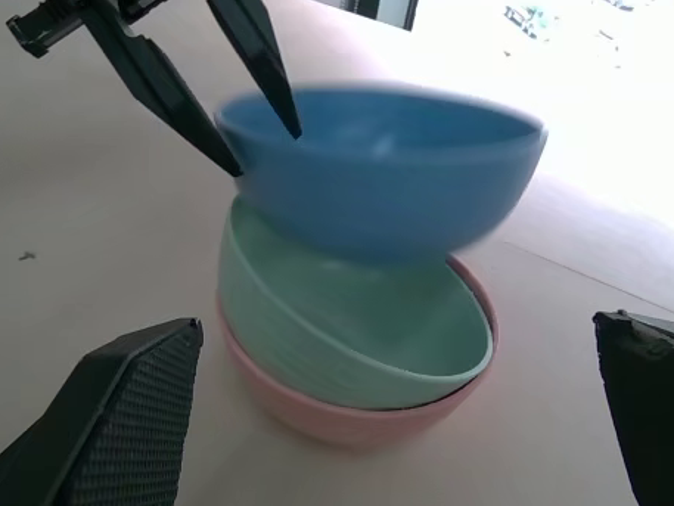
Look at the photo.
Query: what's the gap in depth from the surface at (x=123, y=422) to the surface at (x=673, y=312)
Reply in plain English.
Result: By about 309mm.
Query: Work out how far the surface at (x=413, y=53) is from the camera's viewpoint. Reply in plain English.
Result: The surface at (x=413, y=53) sits about 704mm away.
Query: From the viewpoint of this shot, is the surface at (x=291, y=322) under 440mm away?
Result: Yes
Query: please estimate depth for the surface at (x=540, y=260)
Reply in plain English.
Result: The camera is 394mm from the surface at (x=540, y=260).
